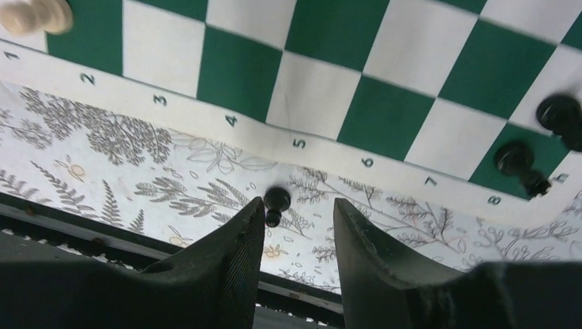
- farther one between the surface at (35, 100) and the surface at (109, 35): surface at (35, 100)
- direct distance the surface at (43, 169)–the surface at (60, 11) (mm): 103
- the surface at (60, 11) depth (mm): 150
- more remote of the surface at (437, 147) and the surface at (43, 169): surface at (43, 169)
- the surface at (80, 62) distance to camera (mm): 168
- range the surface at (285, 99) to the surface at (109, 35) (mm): 87
